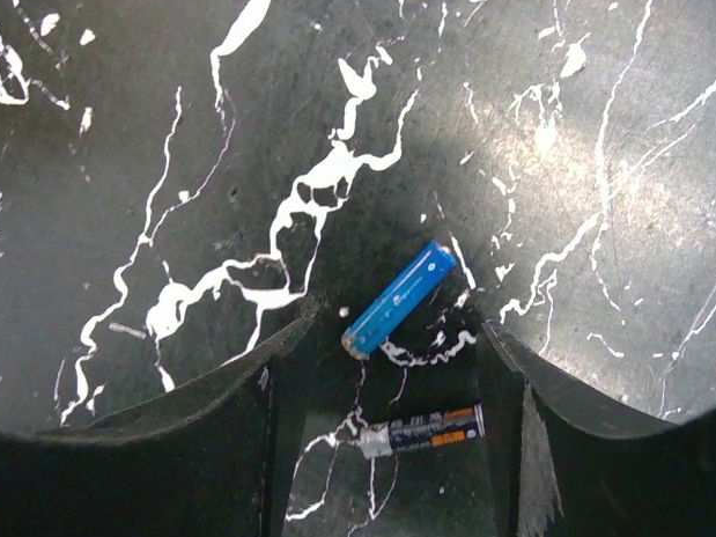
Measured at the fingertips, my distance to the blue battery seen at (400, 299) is 1 cm.
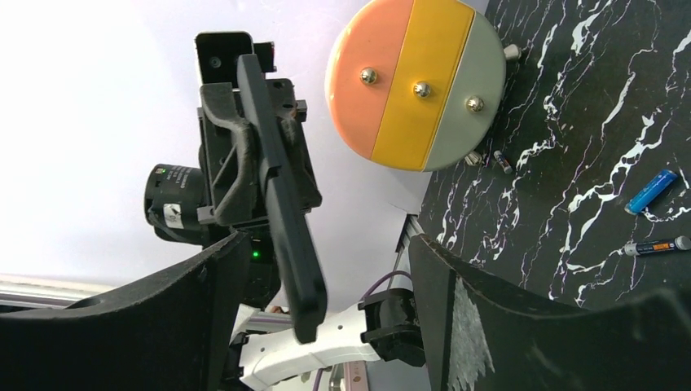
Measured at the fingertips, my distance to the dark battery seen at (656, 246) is 27 cm.
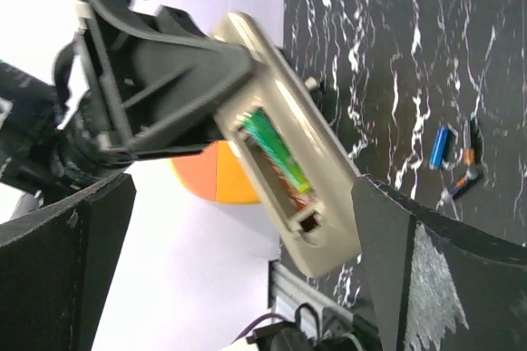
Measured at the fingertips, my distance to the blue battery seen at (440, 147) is 31 cm.
